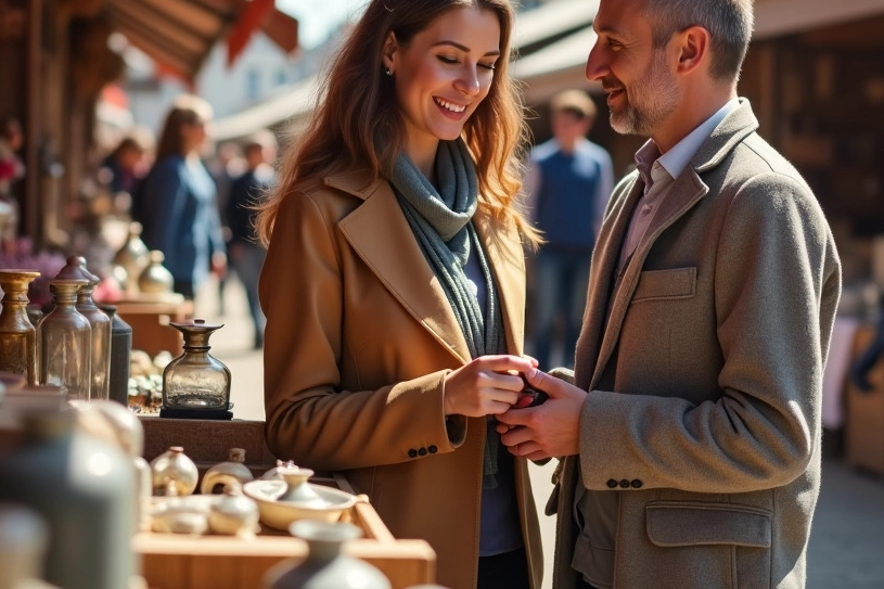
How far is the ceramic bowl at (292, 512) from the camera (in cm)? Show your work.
Edges: (242, 489), (355, 504)
Real size ≈ 16.6 cm
Size in pixels = √((355 − 242)² + (504 − 489)²) = 114 px
Focal length ≈ 1360 px
Distance from the camera = focal length × real size / size in pixels = 1360 × 16.6 / 114 = 198.0 cm
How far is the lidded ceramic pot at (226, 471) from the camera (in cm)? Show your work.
Edges: (200, 491), (251, 471)
Real size ≈ 8.9 cm
Size in pixels = √((251 − 200)² + (491 − 471)²) = 55 px
Distance from the camera = focal length × real size / size in pixels = 1360 × 8.9 / 55 = 220.1 cm
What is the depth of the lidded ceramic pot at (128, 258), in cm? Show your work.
Edges: (132, 221), (133, 294)
Real size ≈ 28.3 cm
Size in pixels = √((133 − 132)² + (294 − 221)²) = 73 px
Distance from the camera = focal length × real size / size in pixels = 1360 × 28.3 / 73 = 527.2 cm
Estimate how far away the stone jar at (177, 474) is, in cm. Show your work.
Edges: (174, 446), (174, 496)
Real size ≈ 7.6 cm
Size in pixels = 496 − 446 = 50 px
Distance from the camera = focal length × real size / size in pixels = 1360 × 7.6 / 50 = 206.7 cm
